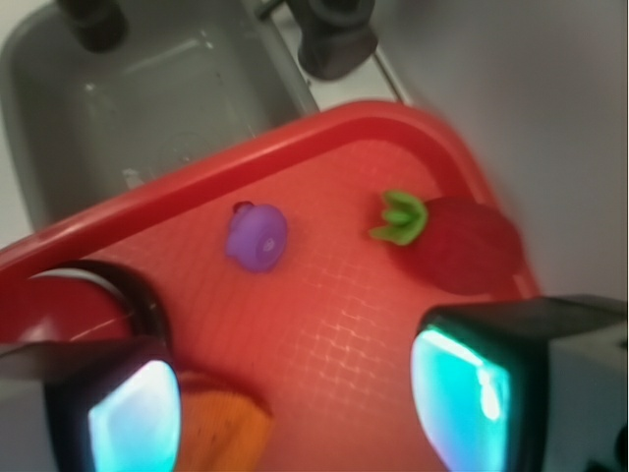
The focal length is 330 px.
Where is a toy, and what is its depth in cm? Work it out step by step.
Position in the image: (468, 251)
Edge pixels: (383, 217), (518, 267)
Size in the image = √((518 − 383)² + (267 − 217)²) = 144 px
Physical size ≈ 6.5 cm
Depth = focal length × physical size / size in the image = 330 × 6.5 / 144 = 14.9 cm
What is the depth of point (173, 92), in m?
0.247
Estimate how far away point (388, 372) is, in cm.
16.0
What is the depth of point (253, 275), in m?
0.164
